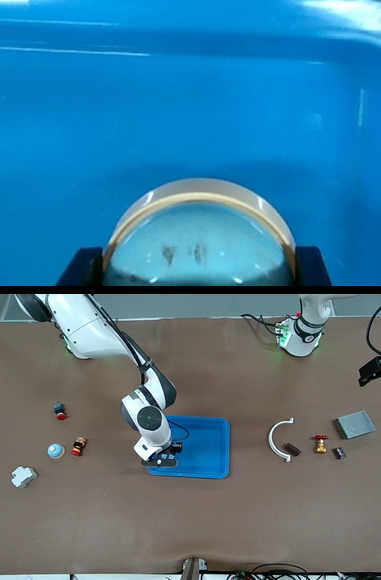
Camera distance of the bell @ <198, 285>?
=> 13.4cm
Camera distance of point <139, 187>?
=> 20.4cm
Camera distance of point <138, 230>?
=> 14.6cm
